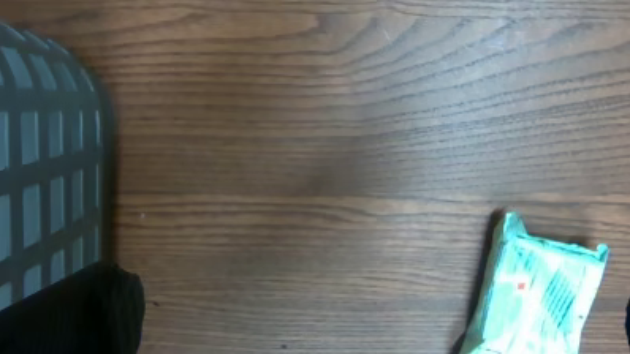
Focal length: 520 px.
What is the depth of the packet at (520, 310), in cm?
32.9
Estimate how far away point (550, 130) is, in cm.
35.3
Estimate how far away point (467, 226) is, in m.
0.352
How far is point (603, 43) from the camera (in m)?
0.352
